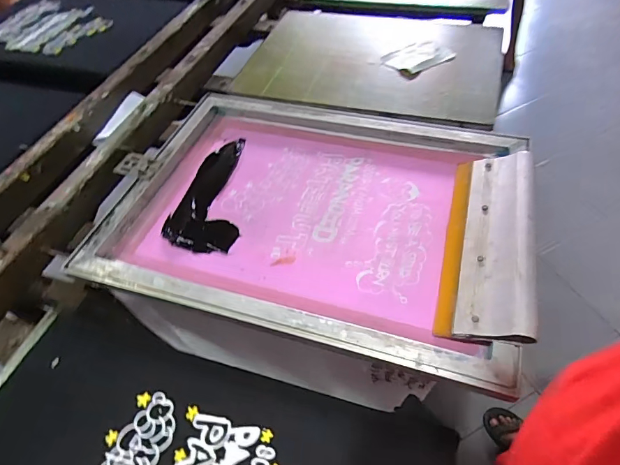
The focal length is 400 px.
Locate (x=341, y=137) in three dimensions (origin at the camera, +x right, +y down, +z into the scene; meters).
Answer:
(0.063, -0.189, 0.787)

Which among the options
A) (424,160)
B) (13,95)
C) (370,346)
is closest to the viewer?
(370,346)

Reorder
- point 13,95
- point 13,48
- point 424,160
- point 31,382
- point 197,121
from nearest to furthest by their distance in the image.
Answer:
point 31,382 → point 424,160 → point 197,121 → point 13,95 → point 13,48

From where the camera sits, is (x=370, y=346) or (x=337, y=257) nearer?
(x=370, y=346)

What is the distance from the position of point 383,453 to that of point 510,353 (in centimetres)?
19.4

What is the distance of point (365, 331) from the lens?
516mm

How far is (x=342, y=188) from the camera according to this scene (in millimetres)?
711

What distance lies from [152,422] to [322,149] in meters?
0.530

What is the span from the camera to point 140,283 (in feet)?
2.002

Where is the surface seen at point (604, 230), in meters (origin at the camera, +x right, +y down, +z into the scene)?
(1.318, -0.008, 1.692)

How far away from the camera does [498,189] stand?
606 mm

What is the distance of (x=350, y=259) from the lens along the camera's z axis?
608 millimetres

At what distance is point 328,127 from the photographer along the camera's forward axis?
80.5 cm

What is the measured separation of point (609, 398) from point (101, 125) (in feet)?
3.196

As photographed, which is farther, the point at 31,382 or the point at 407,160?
the point at 407,160

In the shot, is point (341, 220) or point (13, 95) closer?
point (341, 220)

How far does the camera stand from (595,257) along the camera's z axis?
5.523ft

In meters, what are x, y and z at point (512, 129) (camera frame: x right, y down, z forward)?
(1.037, -0.527, 1.971)

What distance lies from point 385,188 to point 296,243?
0.185 m

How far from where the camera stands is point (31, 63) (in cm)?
112.7

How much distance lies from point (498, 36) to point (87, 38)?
3.739 feet

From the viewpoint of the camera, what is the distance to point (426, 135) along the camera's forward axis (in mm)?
732

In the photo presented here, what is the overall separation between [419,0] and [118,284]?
161.1 centimetres
